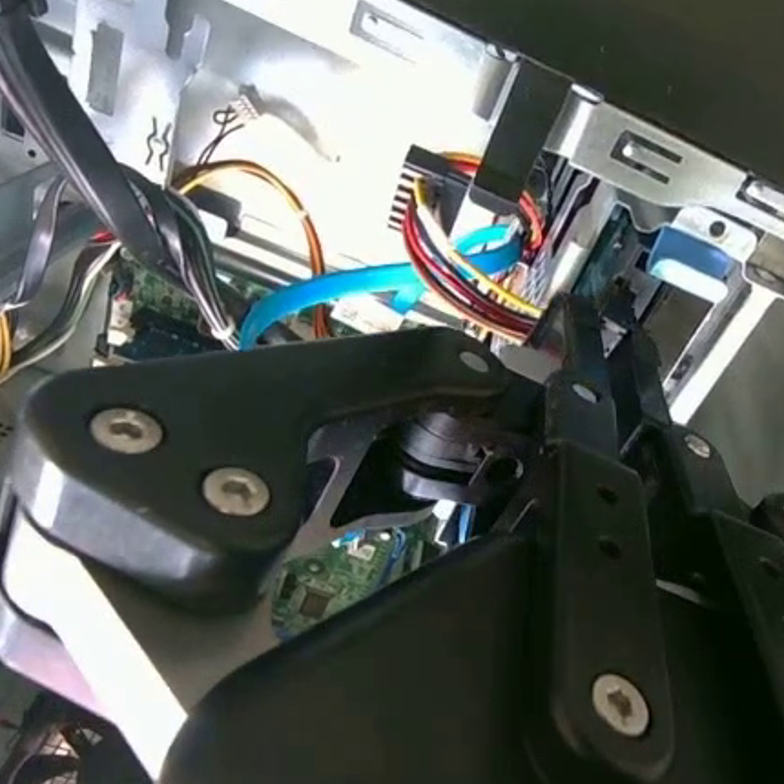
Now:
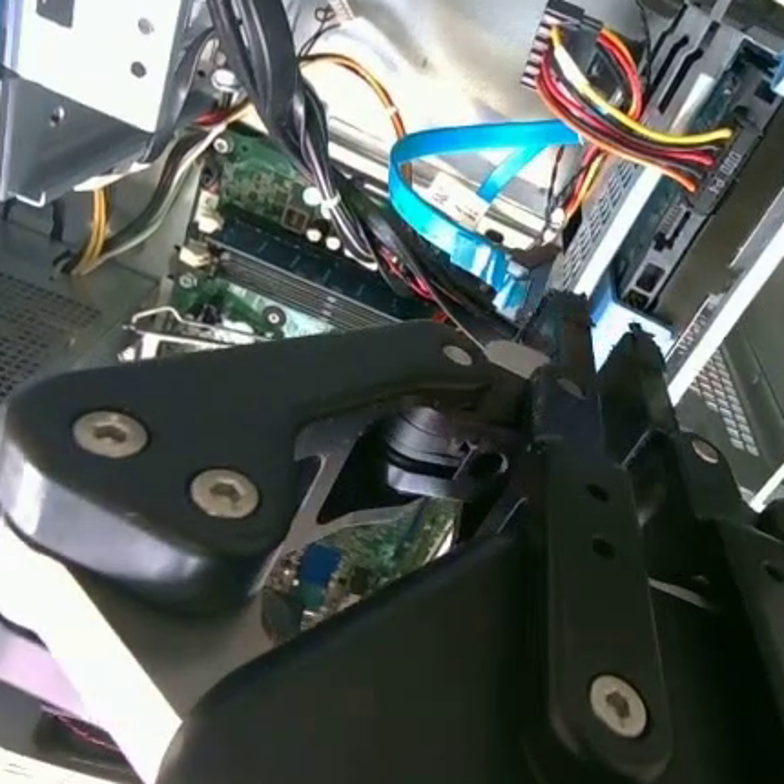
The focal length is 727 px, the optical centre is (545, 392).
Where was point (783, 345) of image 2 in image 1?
[724, 460]
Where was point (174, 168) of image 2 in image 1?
[81, 278]
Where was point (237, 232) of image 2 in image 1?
[150, 342]
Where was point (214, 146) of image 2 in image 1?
[120, 255]
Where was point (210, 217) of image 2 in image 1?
[120, 330]
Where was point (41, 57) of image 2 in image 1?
out of view
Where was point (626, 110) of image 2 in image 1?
[528, 236]
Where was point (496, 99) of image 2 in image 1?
hidden
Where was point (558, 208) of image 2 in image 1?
[469, 331]
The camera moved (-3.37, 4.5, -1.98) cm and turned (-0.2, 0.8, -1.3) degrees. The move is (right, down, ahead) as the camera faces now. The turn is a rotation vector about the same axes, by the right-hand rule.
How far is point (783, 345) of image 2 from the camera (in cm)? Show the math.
Same point in image 1: (724, 460)
Lens distortion: small
Without the rotation = (724, 460) rotated by (0.2, -0.8, 1.3) degrees = (712, 461)
Parallax in y = 461 - 345 = 116 px
Pixels from centre = 461 - 392 = 69 px
Depth = (focal length × move down - pixels from centre × move ahead) / parallax = (727 × 4.5 - 69 × (-1.98)) / 116 = (3271.5 - (-136.62)) / 116 = 3408.12 / 116 = 29.4 cm
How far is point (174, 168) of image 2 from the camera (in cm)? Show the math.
Same point in image 1: (81, 278)
Lens distortion: small
Without the rotation = (81, 278) rotated by (0.2, -0.8, 1.3) degrees = (69, 264)
Parallax in x = 69 - 174 = -105 px
Pixels from centre = 69 - 545 = -476 px
Depth = (focal length × move right - pixels from centre × move ahead) / parallax = (727 × (-3.37) - (-476) × (-1.98)) / (-105) = (-2449.99 - 942.48) / (-105) = -3392.47 / (-105) = 32.3 cm
